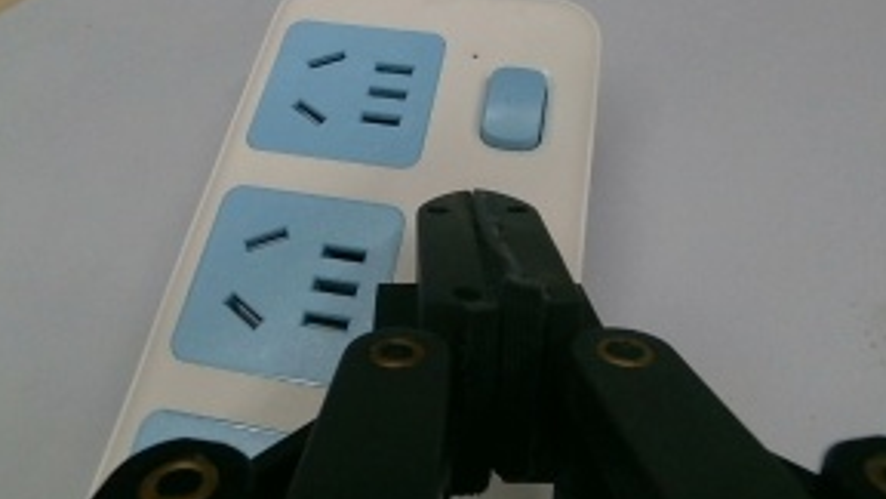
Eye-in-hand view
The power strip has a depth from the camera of 0.131 meters.
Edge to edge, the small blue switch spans 0.012 meters.
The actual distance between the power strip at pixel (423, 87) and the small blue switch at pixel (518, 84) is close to 0.019 meters.
